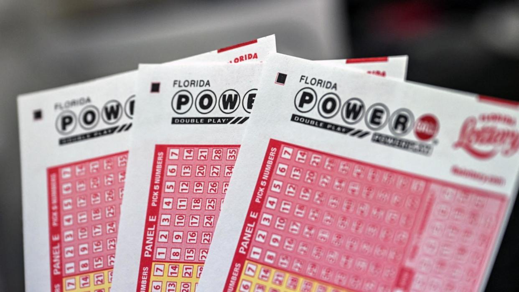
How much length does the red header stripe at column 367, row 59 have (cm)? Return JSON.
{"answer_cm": 1.3}

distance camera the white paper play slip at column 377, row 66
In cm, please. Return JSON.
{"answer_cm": 22.2}

